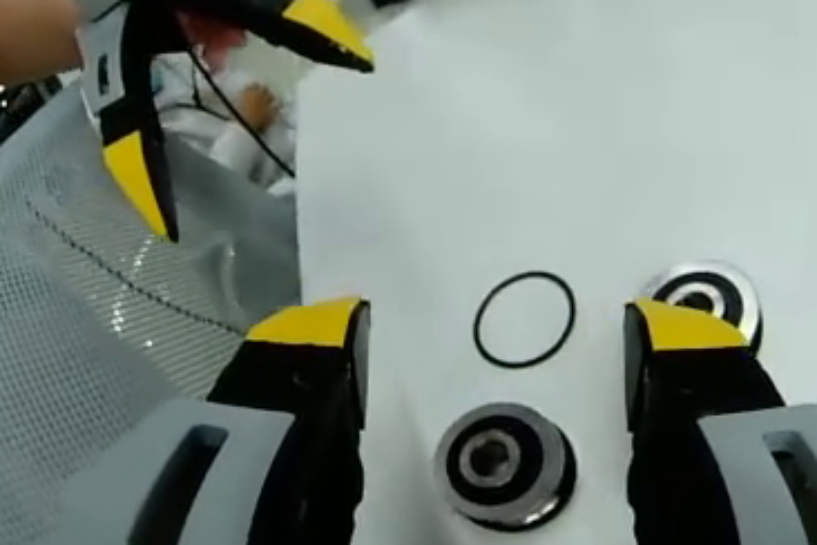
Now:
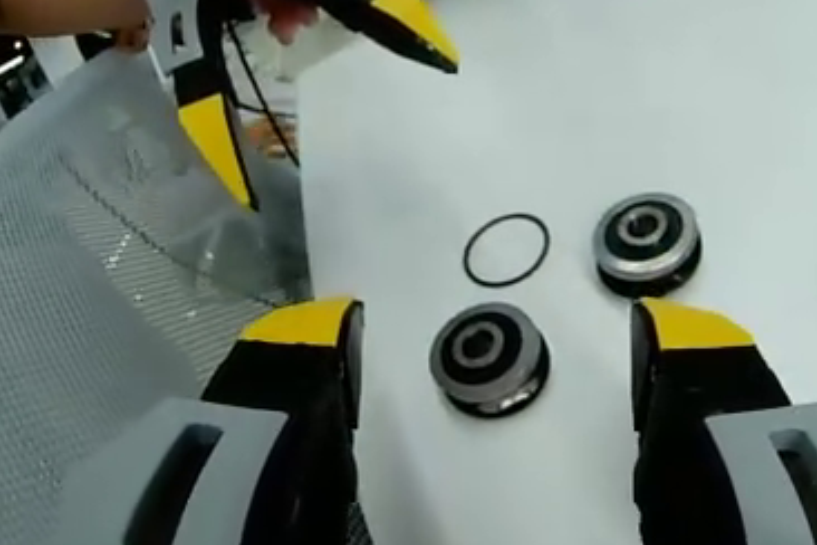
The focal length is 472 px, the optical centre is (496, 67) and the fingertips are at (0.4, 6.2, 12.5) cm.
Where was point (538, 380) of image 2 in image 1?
[564, 494]
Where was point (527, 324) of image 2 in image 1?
[547, 432]
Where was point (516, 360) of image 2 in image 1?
[537, 480]
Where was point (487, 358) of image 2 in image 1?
[502, 476]
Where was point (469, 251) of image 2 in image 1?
[480, 319]
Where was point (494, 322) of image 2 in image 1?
[508, 431]
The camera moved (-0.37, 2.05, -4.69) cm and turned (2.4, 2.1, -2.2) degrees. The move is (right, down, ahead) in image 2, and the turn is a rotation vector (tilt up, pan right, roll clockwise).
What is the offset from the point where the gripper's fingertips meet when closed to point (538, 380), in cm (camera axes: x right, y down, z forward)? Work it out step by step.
Match in image 1: (564, 494)
Lens distortion: too large to triangulate
Estimated depth ≈ 13.5 cm
Right of the camera ≈ 1.4 cm
Down from the camera ≈ 10.7 cm
Offset = (right, down, depth) - fingertips = (1.4, 10.7, 13.5) - (0.4, 6.2, 12.5) = (1.0, 4.5, 1.0) cm
Between the fingers? no
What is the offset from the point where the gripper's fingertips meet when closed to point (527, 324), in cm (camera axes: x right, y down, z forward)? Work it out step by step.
Match in image 1: (547, 432)
Lens distortion: too large to triangulate
Estimated depth ≈ 14.9 cm
Right of the camera ≈ 1.1 cm
Down from the camera ≈ 9.1 cm
Offset = (right, down, depth) - fingertips = (1.1, 9.1, 14.9) - (0.4, 6.2, 12.5) = (0.7, 2.9, 2.4) cm
Between the fingers? no
